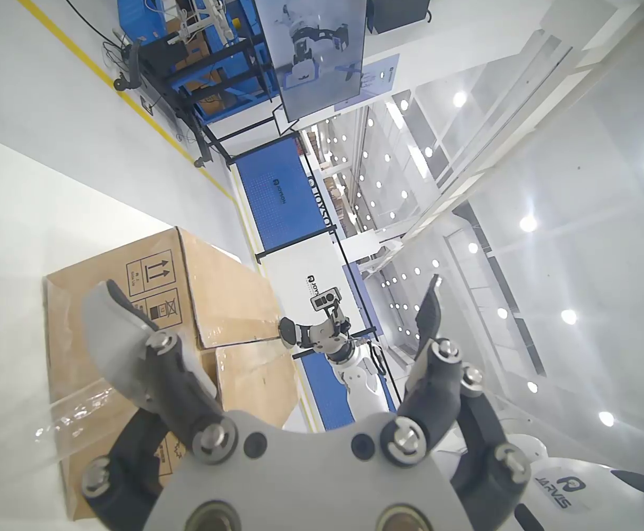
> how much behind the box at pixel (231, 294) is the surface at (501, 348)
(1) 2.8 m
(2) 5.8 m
2
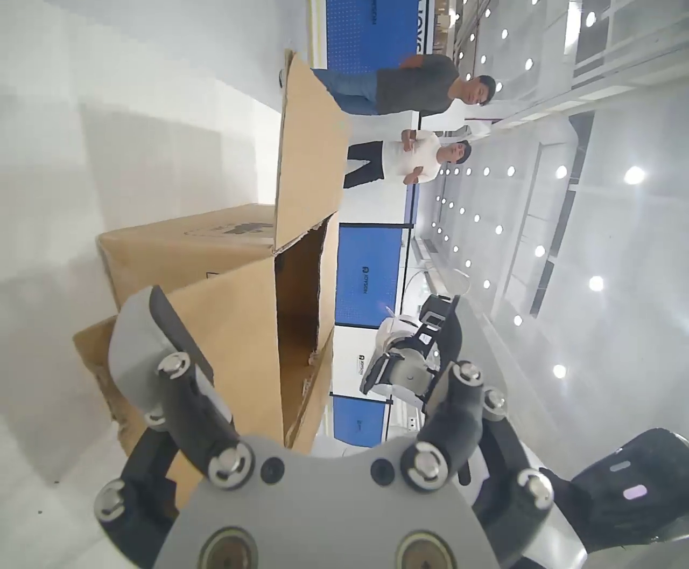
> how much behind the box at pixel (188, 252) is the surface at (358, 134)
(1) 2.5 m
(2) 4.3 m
1
